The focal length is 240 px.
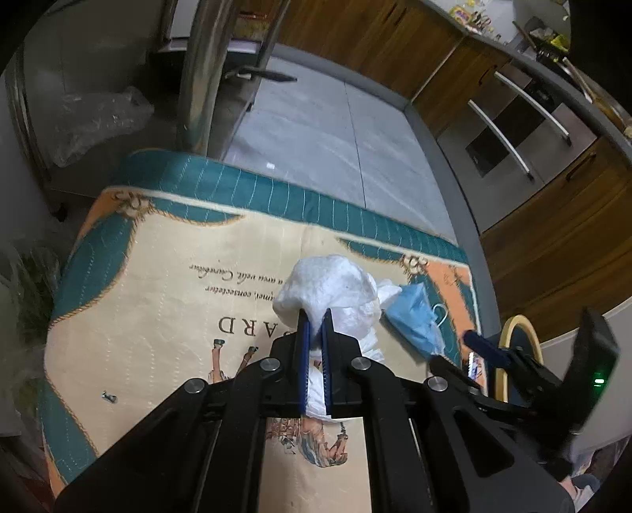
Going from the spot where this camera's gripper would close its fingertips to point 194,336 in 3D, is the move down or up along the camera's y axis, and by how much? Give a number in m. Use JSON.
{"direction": "down", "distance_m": 0.022}

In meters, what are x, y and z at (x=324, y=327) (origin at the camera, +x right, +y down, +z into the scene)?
(0.005, 0.030, 0.106)

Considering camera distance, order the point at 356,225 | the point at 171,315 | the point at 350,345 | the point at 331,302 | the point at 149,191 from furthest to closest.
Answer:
the point at 356,225, the point at 149,191, the point at 171,315, the point at 331,302, the point at 350,345

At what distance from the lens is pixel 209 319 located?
0.554ft

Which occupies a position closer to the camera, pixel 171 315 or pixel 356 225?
pixel 171 315

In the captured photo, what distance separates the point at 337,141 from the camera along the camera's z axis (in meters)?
0.783

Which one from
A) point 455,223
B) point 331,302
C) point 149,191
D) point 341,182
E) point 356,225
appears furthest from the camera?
point 455,223

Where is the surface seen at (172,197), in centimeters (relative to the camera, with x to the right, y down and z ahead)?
(-13.0, -5.7, 19.3)

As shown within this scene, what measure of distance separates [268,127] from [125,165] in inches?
22.93

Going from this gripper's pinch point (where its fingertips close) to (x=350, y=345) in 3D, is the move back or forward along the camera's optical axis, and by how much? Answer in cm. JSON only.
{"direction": "back", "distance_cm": 4.0}

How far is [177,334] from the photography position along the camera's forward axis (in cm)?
15.4

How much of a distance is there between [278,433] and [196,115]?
29.0cm

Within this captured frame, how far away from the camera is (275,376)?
73 millimetres

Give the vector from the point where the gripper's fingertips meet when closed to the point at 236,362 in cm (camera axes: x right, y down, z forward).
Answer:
(-5.7, 4.2, 3.3)

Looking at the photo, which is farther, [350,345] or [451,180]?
[451,180]

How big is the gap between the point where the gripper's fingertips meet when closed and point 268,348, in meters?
0.068

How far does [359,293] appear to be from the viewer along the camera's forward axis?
125 millimetres

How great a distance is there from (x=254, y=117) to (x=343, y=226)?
627 mm

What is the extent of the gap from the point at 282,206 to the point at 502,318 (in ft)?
2.373

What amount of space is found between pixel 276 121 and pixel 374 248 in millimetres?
646

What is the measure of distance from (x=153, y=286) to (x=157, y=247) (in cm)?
3.4

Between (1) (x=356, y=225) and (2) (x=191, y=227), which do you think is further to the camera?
(1) (x=356, y=225)

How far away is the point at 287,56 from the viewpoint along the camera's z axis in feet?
3.360

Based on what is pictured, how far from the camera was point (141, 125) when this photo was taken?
34.7 cm

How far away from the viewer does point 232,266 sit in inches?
7.69

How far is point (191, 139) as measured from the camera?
0.210m

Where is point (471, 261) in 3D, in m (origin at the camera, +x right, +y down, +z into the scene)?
(0.563, 0.008, 0.733)
